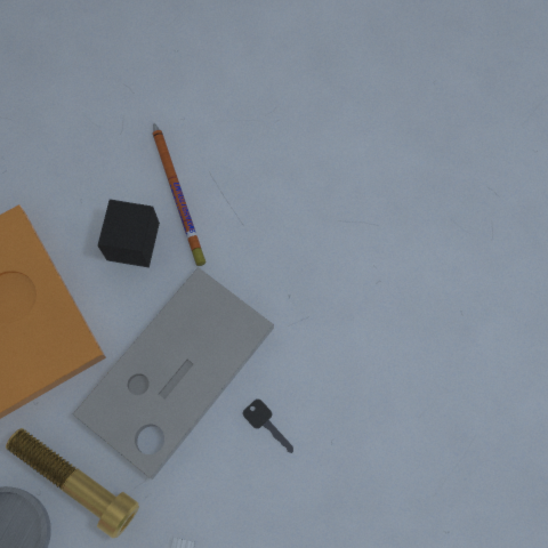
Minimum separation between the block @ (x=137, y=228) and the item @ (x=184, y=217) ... 0.7 inches
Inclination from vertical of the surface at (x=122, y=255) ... 1°
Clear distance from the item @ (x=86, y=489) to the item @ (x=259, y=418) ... 4.0 inches
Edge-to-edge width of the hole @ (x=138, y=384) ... 0.7 inches
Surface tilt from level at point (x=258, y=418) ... 1°
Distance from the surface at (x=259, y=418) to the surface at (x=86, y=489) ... 5.5 inches
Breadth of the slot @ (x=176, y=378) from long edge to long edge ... 0.3 inches
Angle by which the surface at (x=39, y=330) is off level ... 0°
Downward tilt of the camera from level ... 73°
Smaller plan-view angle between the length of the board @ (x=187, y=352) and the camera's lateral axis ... 52°
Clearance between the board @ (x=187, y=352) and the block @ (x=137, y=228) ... 1.4 inches
